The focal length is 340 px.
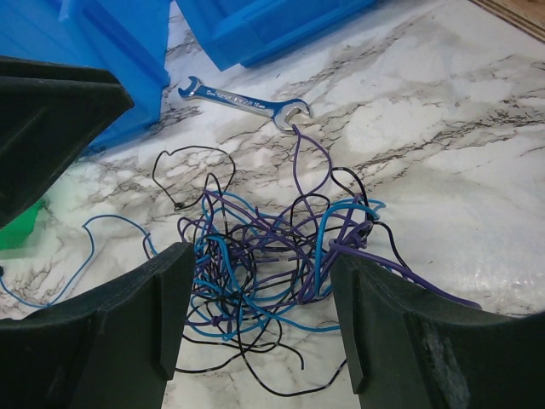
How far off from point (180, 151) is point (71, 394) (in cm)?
26.4

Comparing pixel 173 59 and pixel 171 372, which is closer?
pixel 171 372

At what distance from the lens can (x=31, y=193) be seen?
0.511 ft

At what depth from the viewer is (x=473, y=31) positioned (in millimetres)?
231

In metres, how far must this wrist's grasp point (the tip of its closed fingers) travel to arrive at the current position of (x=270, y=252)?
0.090

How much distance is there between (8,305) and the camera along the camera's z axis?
0.337 m

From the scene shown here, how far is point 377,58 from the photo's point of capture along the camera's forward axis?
25.5cm

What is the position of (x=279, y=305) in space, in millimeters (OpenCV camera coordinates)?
(3, 65, 219)

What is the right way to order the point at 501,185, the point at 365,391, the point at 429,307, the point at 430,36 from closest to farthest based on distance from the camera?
the point at 429,307
the point at 365,391
the point at 501,185
the point at 430,36

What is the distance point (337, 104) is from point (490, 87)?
0.331 ft

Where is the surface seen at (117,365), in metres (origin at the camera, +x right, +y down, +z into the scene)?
(-0.037, 0.037, 0.078)

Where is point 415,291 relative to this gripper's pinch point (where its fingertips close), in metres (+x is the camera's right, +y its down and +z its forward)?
(0.043, 0.003, -0.062)

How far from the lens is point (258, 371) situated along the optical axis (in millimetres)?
214

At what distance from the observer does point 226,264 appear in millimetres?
215

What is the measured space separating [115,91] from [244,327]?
164mm

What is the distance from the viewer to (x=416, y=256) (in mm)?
198

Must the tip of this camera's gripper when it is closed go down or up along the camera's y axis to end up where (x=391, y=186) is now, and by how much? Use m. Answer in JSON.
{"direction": "up", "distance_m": 0.033}

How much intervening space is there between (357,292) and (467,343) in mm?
59

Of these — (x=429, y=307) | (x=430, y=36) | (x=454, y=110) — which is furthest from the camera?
(x=430, y=36)

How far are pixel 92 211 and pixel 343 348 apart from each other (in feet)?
0.895

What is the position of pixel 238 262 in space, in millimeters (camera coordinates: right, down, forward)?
(-26, 40, 237)

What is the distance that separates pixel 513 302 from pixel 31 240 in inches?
16.96

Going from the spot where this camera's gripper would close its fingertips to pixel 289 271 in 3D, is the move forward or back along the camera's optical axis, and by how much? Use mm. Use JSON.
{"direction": "forward", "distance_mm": 78}

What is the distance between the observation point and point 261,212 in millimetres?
252

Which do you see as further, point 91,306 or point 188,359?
point 188,359

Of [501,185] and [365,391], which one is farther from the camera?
[501,185]

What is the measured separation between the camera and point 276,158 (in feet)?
0.862
